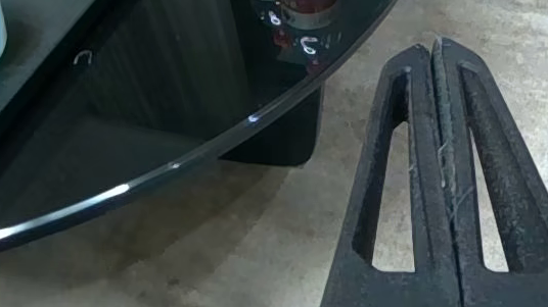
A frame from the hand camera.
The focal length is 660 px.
Does the spot at pixel (140,45) appear deeper in the image than the spot at pixel (541,96)? (yes/no)
=> no
Please give distance of the spot at pixel (34,294) from the spot at pixel (140,45). Answer in meters. Reply in plain English.
=> It's about 0.496 m.
what is the distance from camera to the spot at pixel (34,294) minus the distance to the spot at pixel (31,126)
Answer in meters. Reply in plain English.
=> 0.416 m farther.
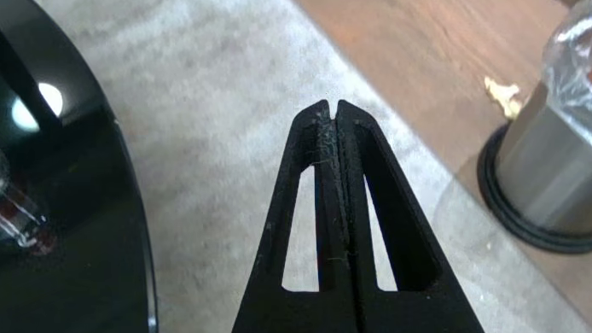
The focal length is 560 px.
Does the spot at pixel (546,3) appear deeper in the image than the spot at pixel (272,142)? (yes/no)
=> yes
Please give distance of the spot at pixel (482,49) from the spot at pixel (527,20). Answer in meters. Reply in plain English.
=> It's about 0.117 m.
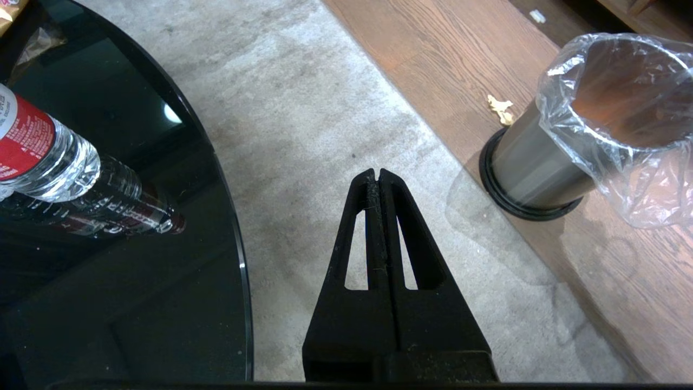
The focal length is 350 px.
Does the spot at pixel (97,114) appear deeper in the image than the red label near (38,157)? (yes/no)
=> yes
Please give distance of the red label near (38,157) from the spot at pixel (484,287). Answer in meters. Reply in plain English.
=> It's about 0.703 m.
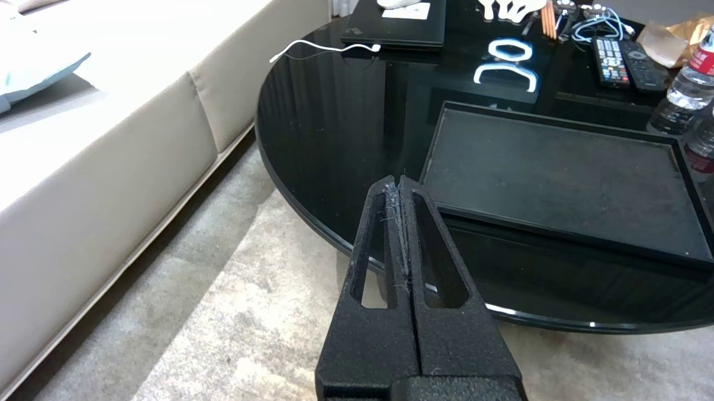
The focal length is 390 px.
Does the tray near (564,181) appear deeper in the image than the spot at pixel (129,72)? (yes/no)
=> no
Please give distance of the spot at pixel (449,77) from the tray near (564,181). Answer in meters. Reply in plain English.
=> It's about 0.332 m.
